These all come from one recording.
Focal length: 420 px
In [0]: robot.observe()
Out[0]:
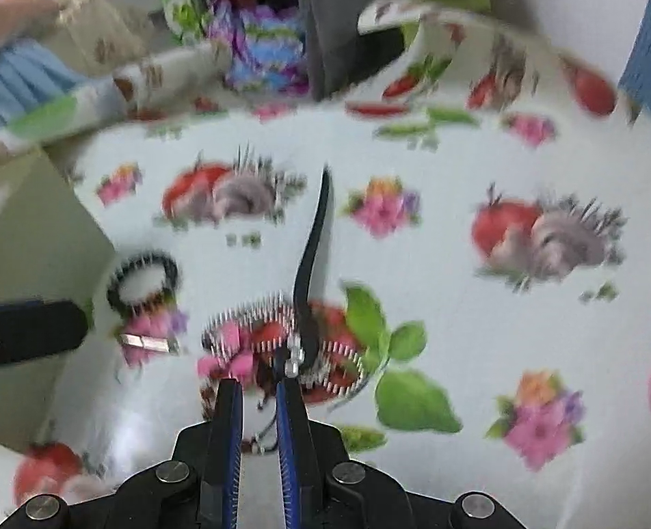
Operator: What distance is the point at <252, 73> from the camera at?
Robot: 120.6cm
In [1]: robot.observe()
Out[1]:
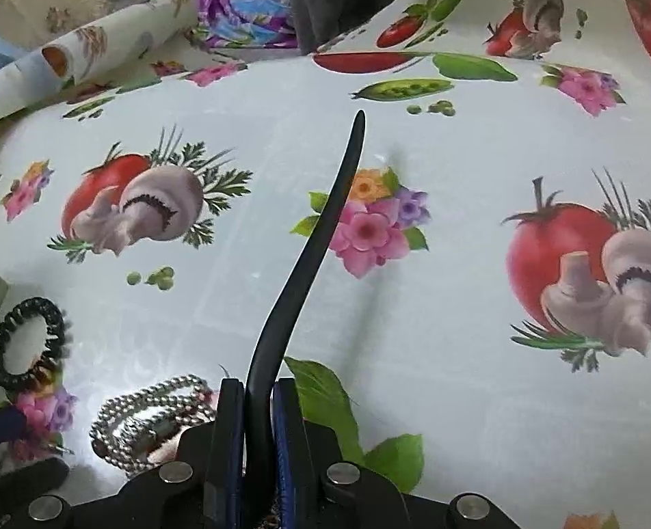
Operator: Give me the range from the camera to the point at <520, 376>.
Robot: 14.1cm
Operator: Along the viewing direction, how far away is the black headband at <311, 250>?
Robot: 13.9cm
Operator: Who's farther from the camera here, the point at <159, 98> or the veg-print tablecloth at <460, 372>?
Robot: the point at <159, 98>
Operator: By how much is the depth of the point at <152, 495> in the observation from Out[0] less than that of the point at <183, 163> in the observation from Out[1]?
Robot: 15.2cm
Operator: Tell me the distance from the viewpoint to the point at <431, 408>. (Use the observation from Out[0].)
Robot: 21.1cm
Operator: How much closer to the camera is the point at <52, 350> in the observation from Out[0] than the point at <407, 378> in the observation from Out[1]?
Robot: 3.1cm
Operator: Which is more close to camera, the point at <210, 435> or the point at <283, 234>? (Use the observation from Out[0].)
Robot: the point at <210, 435>
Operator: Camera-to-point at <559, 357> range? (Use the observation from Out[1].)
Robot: 14.1cm
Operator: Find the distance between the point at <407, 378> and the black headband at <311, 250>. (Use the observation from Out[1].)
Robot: 5.8cm
